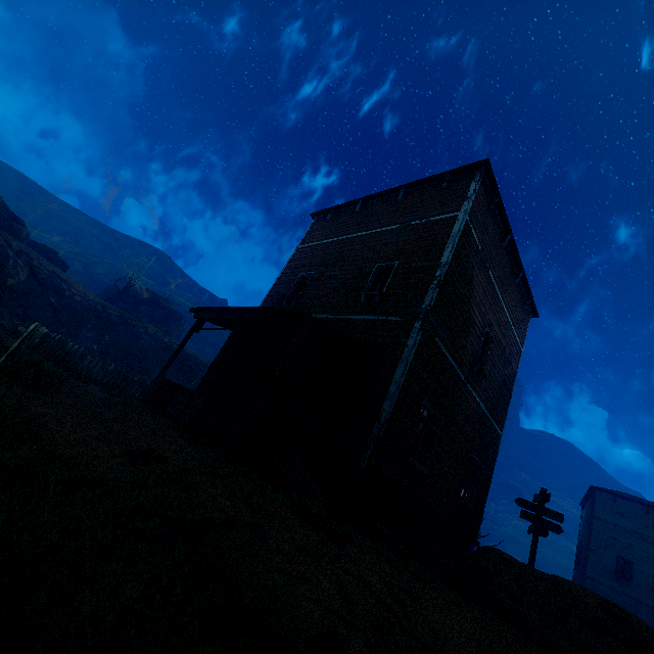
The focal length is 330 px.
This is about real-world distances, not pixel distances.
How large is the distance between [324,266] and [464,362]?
6.31 meters

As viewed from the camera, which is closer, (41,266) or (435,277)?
(435,277)

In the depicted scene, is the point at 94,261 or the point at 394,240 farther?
the point at 94,261

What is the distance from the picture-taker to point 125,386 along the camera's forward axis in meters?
14.0

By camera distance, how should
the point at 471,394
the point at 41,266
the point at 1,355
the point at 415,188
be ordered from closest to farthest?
the point at 1,355 < the point at 471,394 < the point at 415,188 < the point at 41,266

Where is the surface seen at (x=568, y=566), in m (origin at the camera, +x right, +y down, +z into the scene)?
(50.30, 49.88, 68.06)

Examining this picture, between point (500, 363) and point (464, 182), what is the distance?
685 centimetres

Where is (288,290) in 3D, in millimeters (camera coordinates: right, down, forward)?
(-1596, -1511, 13617)

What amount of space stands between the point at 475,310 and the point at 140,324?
28.3 metres

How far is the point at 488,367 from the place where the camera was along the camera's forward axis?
11.9m

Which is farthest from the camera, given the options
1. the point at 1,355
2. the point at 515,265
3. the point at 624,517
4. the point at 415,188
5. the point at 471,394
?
the point at 624,517

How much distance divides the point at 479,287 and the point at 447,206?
114 inches

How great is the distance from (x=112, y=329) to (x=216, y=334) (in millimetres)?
38376

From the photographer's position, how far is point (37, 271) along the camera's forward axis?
82.6 feet

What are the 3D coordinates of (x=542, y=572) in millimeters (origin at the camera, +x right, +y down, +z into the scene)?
(3531, 4034, 5367)

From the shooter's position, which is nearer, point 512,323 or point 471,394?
point 471,394

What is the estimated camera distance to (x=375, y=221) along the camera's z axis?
12789mm

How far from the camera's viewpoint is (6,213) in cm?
2731

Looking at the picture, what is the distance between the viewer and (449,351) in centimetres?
961

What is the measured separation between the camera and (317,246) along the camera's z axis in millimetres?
14453

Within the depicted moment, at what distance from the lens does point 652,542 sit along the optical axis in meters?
22.3

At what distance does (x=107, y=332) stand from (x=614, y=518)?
40.5m

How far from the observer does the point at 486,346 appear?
38.7 feet
